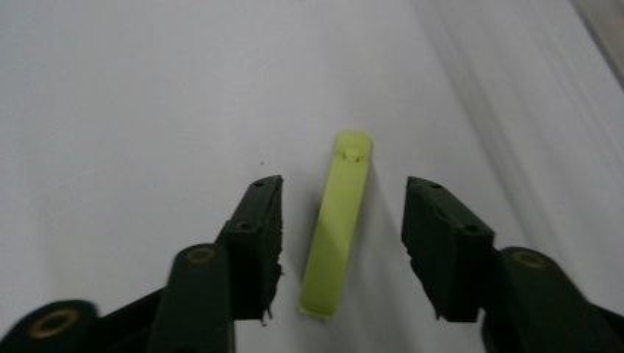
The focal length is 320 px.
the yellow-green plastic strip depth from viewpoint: 0.11 metres
